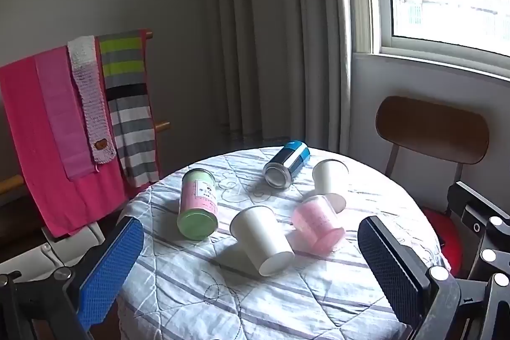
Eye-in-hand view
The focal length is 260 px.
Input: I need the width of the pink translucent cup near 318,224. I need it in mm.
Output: roughly 59 millimeters
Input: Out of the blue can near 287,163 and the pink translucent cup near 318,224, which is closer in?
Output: the pink translucent cup
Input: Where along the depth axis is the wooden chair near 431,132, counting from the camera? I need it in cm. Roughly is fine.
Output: roughly 73 centimeters
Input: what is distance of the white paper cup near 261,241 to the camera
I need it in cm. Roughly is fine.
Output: roughly 32 centimeters
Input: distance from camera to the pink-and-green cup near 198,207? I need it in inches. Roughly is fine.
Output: roughly 15 inches
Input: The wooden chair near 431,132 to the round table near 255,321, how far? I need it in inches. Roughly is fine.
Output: roughly 32 inches
